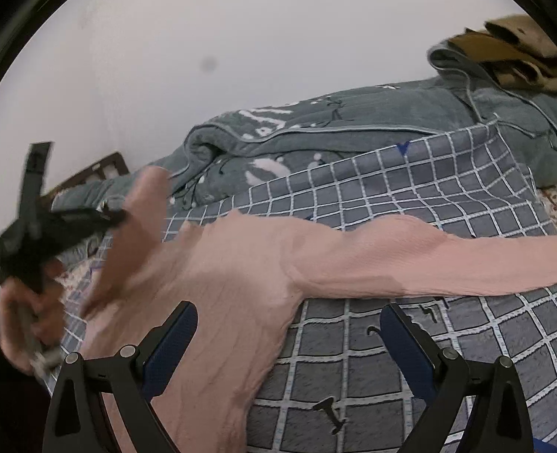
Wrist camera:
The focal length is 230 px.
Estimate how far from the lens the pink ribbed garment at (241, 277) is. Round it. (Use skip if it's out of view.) 27 cm
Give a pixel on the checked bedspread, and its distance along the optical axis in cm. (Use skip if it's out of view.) (414, 195), 31 cm
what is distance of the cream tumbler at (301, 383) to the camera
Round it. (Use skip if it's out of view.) skip
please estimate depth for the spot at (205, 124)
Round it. 49 cm
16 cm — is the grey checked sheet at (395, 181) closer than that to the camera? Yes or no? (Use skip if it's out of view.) no
